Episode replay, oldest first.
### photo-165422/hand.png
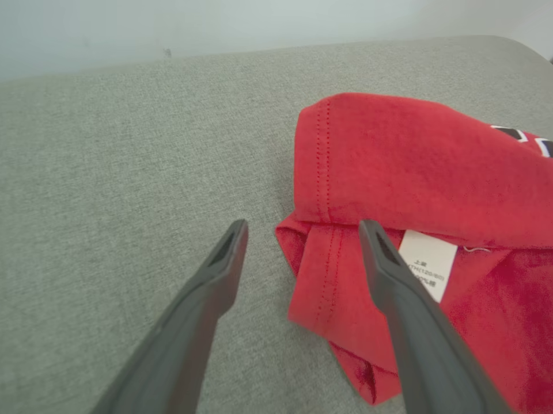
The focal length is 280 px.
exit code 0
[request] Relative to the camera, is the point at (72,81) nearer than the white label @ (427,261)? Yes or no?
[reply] No
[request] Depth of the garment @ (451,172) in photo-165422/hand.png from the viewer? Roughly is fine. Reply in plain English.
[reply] From the lens, the garment @ (451,172) in photo-165422/hand.png is about 12 cm away.
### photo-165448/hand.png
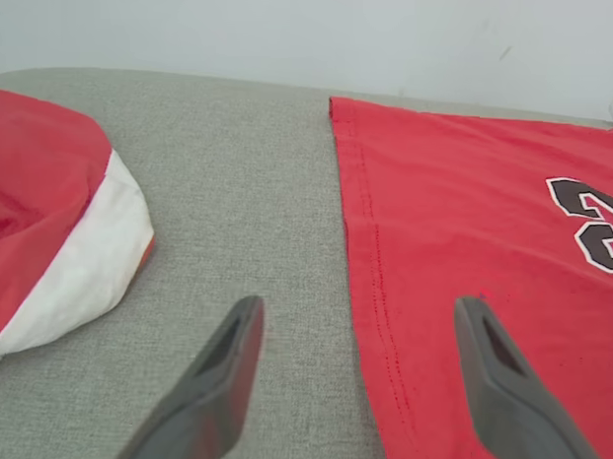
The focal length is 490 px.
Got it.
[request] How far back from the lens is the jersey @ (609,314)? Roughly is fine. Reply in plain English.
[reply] The estimated depth of the jersey @ (609,314) from the camera is 23 cm.
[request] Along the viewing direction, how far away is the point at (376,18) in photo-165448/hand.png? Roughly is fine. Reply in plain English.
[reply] The range from the camera to the point at (376,18) in photo-165448/hand.png is 55 cm.
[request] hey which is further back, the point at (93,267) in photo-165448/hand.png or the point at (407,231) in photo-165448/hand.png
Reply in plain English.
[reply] Depth comparison of the point at (93,267) in photo-165448/hand.png and the point at (407,231) in photo-165448/hand.png: the farther is the point at (407,231) in photo-165448/hand.png.
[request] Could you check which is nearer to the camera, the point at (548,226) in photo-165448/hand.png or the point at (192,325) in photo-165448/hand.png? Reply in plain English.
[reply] Between the point at (548,226) in photo-165448/hand.png and the point at (192,325) in photo-165448/hand.png, the one that comes first in depth is the point at (192,325) in photo-165448/hand.png.
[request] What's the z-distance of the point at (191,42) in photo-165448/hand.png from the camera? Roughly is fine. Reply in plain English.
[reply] The point at (191,42) in photo-165448/hand.png is at a depth of 58 cm.
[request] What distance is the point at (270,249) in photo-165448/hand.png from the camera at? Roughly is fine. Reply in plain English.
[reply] The point at (270,249) in photo-165448/hand.png is at a depth of 26 cm.
